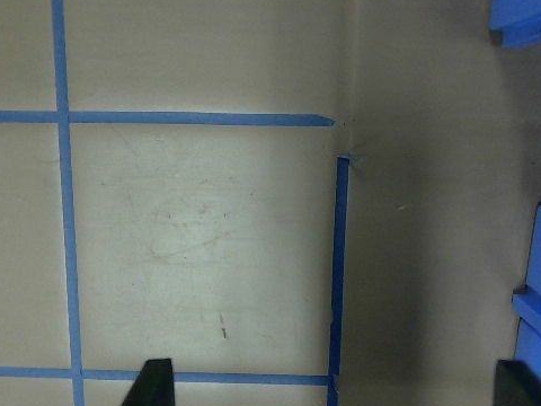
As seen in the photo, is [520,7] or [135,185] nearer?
[520,7]

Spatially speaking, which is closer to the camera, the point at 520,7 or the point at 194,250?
the point at 520,7

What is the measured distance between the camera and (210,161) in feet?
1.474

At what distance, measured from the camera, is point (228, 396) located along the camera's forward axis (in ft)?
1.603

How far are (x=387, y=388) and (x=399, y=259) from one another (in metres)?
0.123

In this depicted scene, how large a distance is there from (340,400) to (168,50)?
0.349 metres

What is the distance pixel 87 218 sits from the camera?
0.464 metres

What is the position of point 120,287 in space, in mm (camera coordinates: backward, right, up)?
(-474, -136, -76)

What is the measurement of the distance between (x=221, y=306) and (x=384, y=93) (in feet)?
0.771

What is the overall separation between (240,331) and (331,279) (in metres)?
0.096

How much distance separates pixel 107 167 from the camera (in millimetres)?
454

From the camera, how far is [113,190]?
45.8 cm

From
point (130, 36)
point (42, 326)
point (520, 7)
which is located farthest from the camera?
point (42, 326)

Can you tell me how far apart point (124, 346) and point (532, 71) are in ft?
1.405

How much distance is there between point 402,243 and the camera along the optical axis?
454mm

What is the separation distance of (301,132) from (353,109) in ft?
0.155

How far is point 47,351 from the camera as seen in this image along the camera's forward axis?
48.9 centimetres

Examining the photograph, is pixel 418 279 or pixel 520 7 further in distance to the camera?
pixel 418 279

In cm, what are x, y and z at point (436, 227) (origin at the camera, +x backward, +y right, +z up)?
(-44.9, 14.4, -2.1)

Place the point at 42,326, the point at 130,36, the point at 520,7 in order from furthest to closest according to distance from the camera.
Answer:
the point at 42,326 > the point at 130,36 > the point at 520,7

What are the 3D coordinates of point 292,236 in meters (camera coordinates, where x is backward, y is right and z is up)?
(-0.458, 0.019, -0.029)

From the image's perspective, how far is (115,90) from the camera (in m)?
0.442

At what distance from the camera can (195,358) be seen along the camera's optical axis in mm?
483
